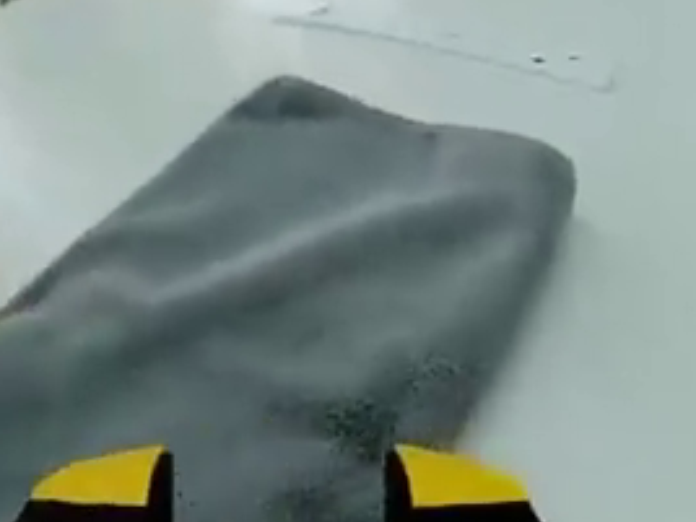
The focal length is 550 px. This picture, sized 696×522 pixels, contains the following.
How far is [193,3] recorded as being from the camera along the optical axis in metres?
0.498

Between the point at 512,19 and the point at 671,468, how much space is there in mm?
398

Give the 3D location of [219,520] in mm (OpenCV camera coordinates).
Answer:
(-36, 81, 152)

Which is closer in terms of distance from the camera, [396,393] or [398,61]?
[396,393]

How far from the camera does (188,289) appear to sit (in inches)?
8.47

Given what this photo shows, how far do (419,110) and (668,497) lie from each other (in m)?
0.254

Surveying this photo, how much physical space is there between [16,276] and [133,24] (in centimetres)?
33.9

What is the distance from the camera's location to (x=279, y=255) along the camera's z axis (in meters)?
0.223

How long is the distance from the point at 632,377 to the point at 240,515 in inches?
5.91

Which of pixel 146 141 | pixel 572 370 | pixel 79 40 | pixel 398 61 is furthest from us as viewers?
pixel 79 40

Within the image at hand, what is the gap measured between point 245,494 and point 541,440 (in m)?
0.100

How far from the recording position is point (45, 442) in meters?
0.168

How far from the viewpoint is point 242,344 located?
198mm

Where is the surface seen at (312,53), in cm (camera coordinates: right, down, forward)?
(-2.4, -15.6, 39.2)

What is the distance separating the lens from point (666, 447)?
168 millimetres

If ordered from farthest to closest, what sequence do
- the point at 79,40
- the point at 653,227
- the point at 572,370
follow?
the point at 79,40
the point at 653,227
the point at 572,370

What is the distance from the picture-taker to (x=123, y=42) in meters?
0.433

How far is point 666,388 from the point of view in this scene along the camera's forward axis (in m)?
0.185

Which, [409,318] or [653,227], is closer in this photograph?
[409,318]

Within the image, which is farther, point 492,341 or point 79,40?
point 79,40

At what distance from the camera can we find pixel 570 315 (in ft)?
0.700

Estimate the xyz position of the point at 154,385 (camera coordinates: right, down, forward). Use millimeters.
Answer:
(-69, 47, 188)

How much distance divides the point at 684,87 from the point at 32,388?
0.458 metres
